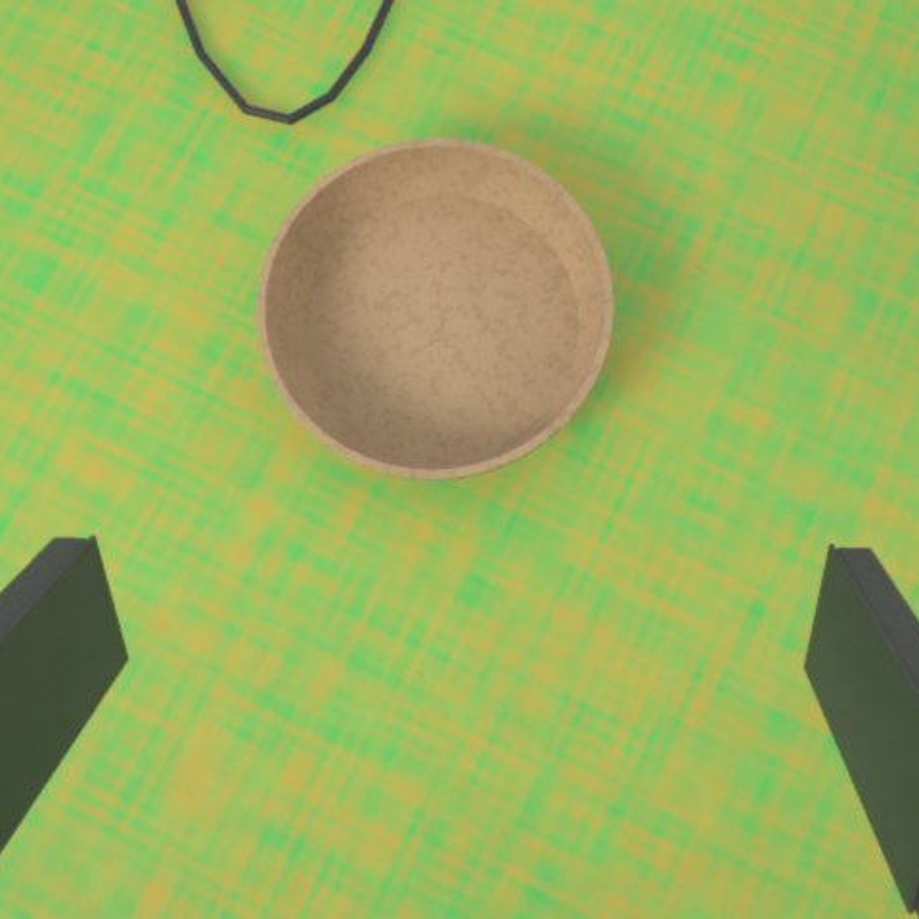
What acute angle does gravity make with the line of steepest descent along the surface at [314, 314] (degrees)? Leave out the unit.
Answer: 89
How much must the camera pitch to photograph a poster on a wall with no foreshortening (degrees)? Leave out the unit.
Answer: 79
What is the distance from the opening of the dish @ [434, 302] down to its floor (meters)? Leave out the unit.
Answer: 0.017
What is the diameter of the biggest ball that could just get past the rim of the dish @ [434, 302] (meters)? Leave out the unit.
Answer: 0.090
